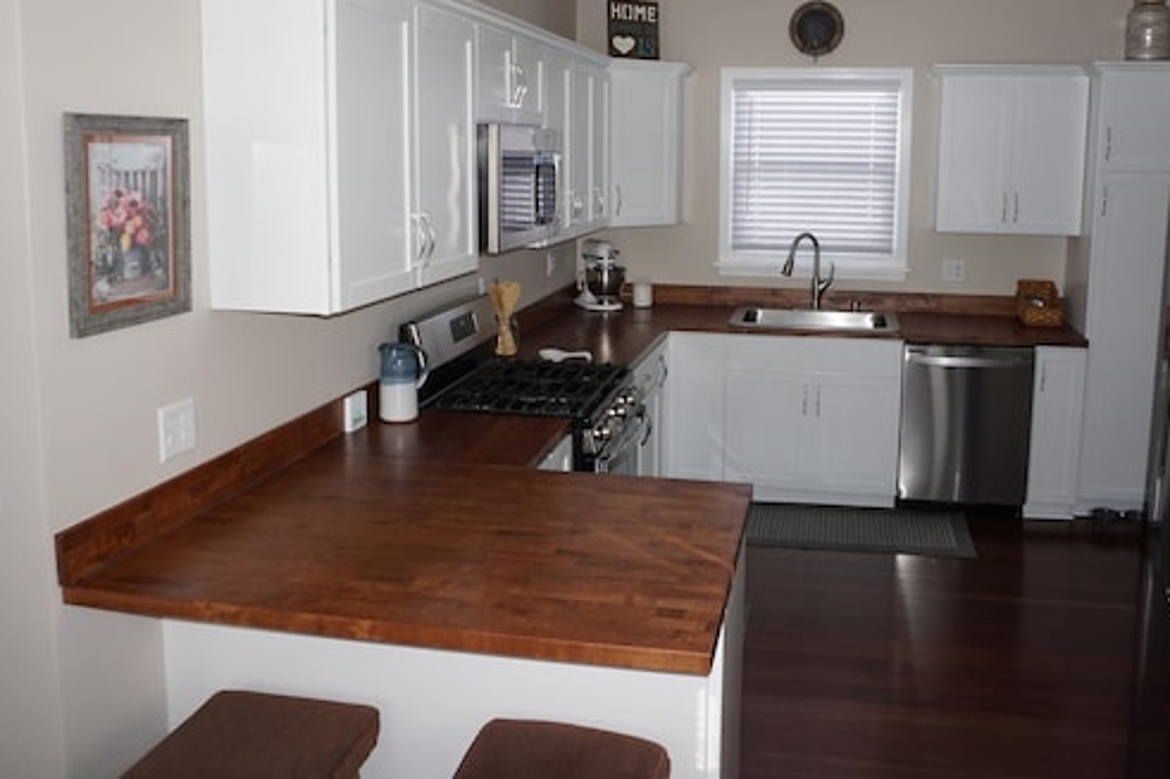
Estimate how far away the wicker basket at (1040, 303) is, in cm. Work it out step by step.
Edge pixels: (1015, 303), (1063, 303)
True span ≈ 23.0 cm
Span in pixels = 1063 - 1015 = 48 px
Focal length ≈ 1040 px
Distance from the camera = focal length × true span / span in pixels = 1040 × 23.0 / 48 = 498.3 cm
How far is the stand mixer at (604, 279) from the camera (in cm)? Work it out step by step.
Edge pixels: (600, 239), (600, 311)
True span ≈ 36.6 cm
Span in pixels = 311 - 239 = 72 px
Distance from the camera = focal length × true span / span in pixels = 1040 × 36.6 / 72 = 528.7 cm
